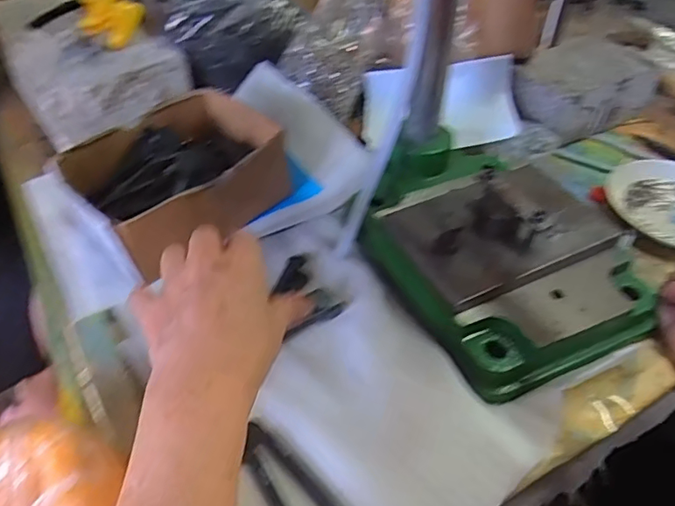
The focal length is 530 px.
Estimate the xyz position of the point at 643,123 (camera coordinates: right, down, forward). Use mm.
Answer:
(322, -136, 569)

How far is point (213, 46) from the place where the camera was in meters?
0.536

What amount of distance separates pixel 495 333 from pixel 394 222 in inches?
4.47

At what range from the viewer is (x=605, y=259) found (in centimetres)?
38.8

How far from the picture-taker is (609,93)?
1.717 feet

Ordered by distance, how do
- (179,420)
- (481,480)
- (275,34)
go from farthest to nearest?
(275,34)
(481,480)
(179,420)

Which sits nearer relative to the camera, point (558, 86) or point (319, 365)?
point (319, 365)

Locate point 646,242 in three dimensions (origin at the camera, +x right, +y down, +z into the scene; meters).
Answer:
(0.255, -0.009, 0.444)

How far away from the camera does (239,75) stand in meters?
0.577

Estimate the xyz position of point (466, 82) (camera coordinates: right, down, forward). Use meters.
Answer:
(0.126, -0.167, 0.526)

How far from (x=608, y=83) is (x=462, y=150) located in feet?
0.502

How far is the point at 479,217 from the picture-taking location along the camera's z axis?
1.301ft

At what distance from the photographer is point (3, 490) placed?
11.56 inches

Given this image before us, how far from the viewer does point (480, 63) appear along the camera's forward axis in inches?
20.46

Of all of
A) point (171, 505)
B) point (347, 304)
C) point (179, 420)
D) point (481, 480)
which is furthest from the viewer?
point (347, 304)

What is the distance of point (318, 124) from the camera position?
1.749ft

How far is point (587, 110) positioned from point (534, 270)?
0.243 meters

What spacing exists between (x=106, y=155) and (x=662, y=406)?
464 mm

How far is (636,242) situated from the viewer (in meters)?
0.442

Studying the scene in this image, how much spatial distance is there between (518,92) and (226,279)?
1.313 ft

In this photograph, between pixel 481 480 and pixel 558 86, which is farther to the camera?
pixel 558 86

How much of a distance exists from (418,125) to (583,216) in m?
0.152

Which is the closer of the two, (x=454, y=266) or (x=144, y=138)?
(x=454, y=266)
